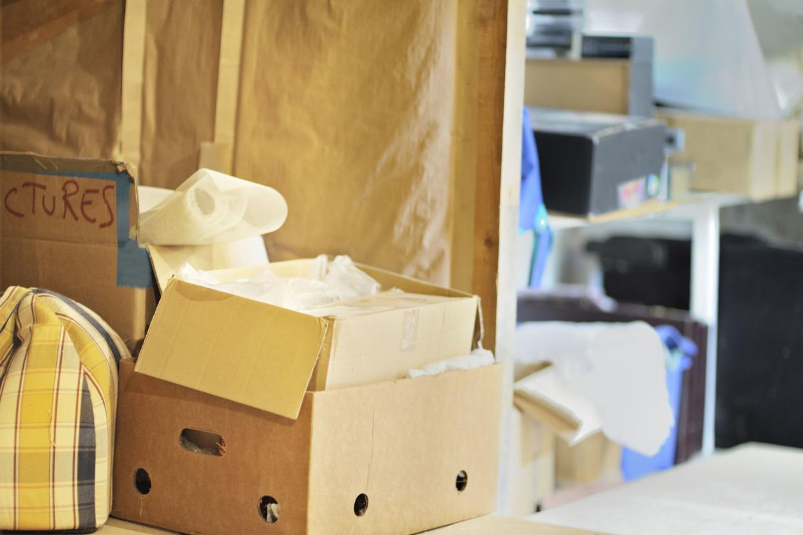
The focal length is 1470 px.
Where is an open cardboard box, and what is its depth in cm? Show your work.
Location: (302, 339)
Opposite edges: (141, 351), (481, 325)
Span in pixels = sqrt((481 - 141)**2 + (351 - 325)**2) = 341 px
Physical span ~ 43.6 cm
Distance from the camera = focal length * physical span / span in pixels = 1470 * 43.6 / 341 = 188.0 cm
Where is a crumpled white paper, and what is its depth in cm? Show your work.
Location: (295, 287)
Opposite edges: (176, 276), (378, 285)
Span in pixels = sqrt((378 - 176)**2 + (285 - 276)**2) = 202 px
Physical span ~ 28.3 cm
Distance from the camera = focal length * physical span / span in pixels = 1470 * 28.3 / 202 = 205.9 cm
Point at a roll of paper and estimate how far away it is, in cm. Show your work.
Location: (212, 211)
Opposite edges: (139, 222), (284, 201)
Span in pixels = sqrt((284 - 139)**2 + (222 - 201)**2) = 147 px
Physical span ~ 20.3 cm
Distance from the camera = focal length * physical span / span in pixels = 1470 * 20.3 / 147 = 203.0 cm
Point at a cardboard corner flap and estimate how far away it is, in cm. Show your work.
Location: (232, 348)
Opposite edges: (150, 327), (314, 366)
Span in pixels = sqrt((314 - 150)**2 + (366 - 327)**2) = 169 px
Physical span ~ 21.3 cm
Distance from the camera = focal length * physical span / span in pixels = 1470 * 21.3 / 169 = 185.3 cm
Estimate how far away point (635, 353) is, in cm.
253.6
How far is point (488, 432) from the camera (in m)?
2.068
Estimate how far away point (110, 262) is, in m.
2.012
